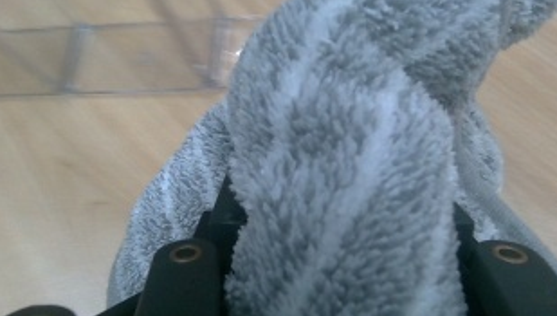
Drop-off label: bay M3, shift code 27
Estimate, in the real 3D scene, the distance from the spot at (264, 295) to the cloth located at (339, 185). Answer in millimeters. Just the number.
23
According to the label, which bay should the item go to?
Bay M3
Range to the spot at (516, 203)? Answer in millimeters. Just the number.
154
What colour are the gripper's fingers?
The gripper's fingers are black.
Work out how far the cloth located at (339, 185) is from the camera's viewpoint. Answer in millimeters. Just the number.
68
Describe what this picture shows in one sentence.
A fluffy grey cloth is bunched up between the black fingers of a gripper above a light wood-look surface, with something clear and plastic in the background.
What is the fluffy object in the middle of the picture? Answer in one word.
Cloth
